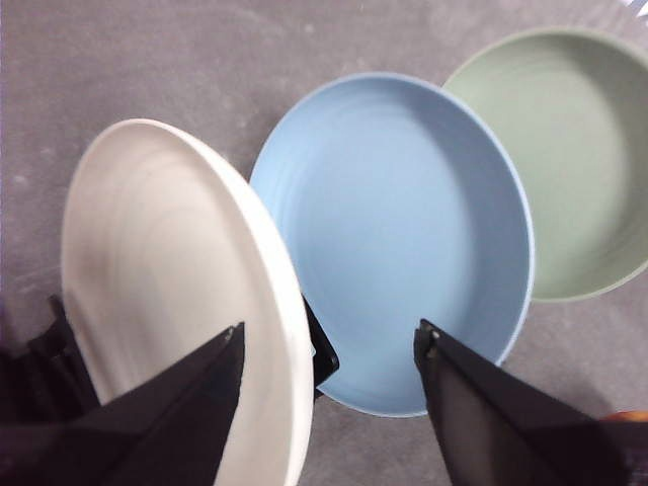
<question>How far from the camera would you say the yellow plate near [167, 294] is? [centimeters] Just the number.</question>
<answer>23.7</answer>
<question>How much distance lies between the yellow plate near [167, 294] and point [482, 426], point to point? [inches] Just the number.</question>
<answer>7.3</answer>
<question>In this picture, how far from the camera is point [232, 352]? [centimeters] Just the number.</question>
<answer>11.4</answer>
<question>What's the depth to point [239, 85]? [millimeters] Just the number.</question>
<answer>459</answer>
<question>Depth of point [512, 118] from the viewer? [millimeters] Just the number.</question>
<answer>370</answer>
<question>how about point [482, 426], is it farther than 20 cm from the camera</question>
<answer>no</answer>
